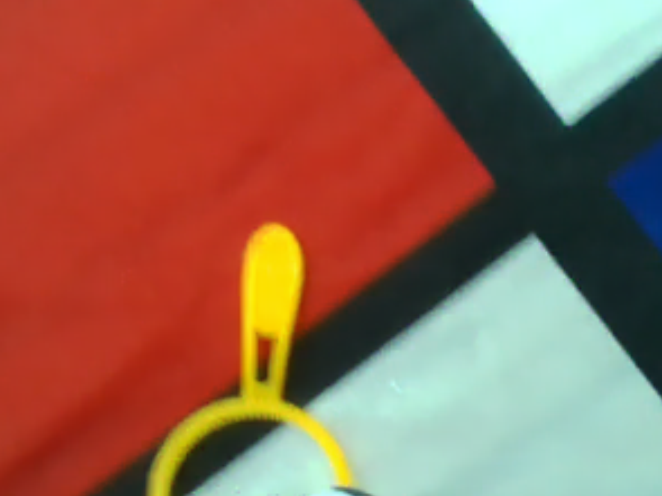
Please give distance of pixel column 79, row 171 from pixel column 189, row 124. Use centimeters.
I'd say 3.5cm.
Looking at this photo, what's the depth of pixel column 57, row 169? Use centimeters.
It's roughly 29.7cm from the lens.
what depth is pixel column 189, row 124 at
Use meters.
It's 0.296m away.
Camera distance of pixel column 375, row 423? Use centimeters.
Depth: 29.7cm.
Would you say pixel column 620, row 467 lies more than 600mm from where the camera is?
Nope.
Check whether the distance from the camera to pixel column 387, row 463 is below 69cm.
Yep.
